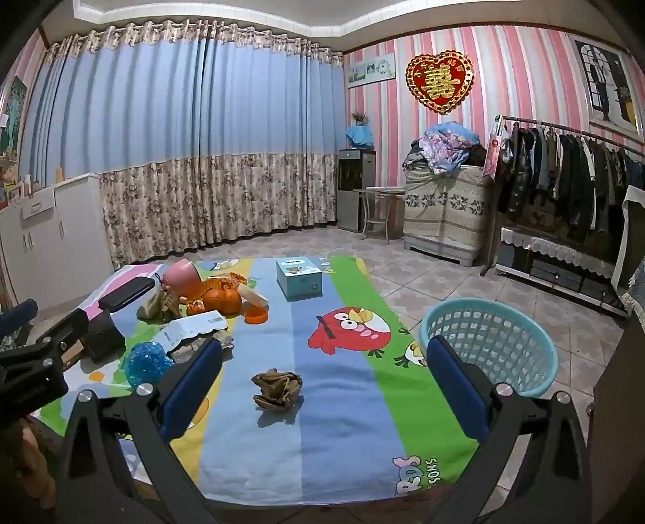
If I'm looking through this camera, how far away is the point at [465, 198]?
1. 4.0 feet
2. 5.8 feet
3. 2.7 feet
Answer:
2
How far back from the lens is the point at [271, 135]?
1. 38.5 feet
2. 17.7 feet
3. 8.1 feet
4. 3.7 feet
Answer:
3
Q: distance between the point at [271, 233] and the point at [355, 103]?
1. 6.8 feet
2. 2.3 feet
3. 11.7 feet
4. 4.0 feet
Answer:
1
Please determine how far apart the point at [465, 198] and the point at [407, 108] are.
1. 7.8 feet
2. 23.1 feet
3. 13.4 feet
4. 4.5 feet
Answer:
4
